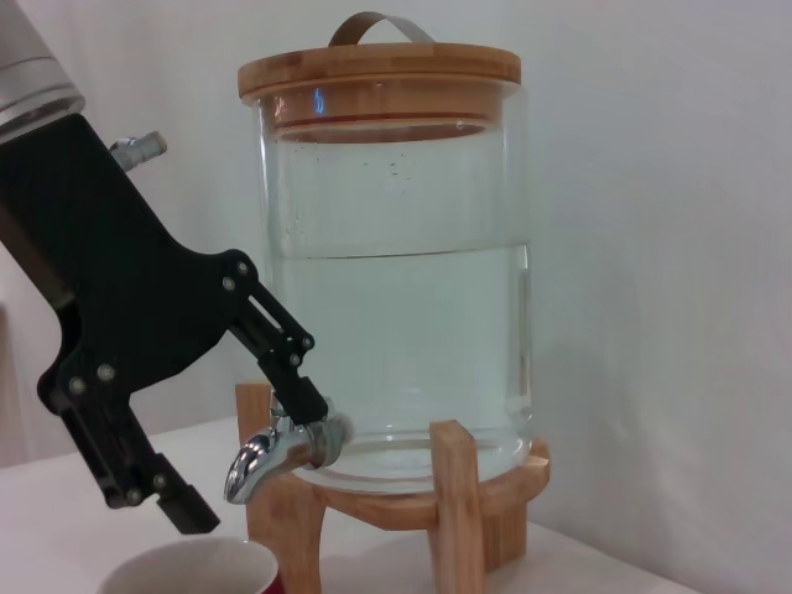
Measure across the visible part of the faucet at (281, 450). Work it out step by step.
True size ~ 6.7 cm
Edge pixels: (226, 475), (348, 420)
Apparent size = sqrt((348 - 226)**2 + (475 - 420)**2) = 134 px
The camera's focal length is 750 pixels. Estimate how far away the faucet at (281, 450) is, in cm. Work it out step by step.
Distance = focal length * true size / apparent size = 750 * 6.7 / 134 = 37.5 cm
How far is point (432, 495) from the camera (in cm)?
38.7
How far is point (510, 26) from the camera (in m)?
0.55
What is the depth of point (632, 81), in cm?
48.1
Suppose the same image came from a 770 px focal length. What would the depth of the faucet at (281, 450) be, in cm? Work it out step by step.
Distance = focal length * true size / apparent size = 770 * 6.7 / 134 = 38.5 cm
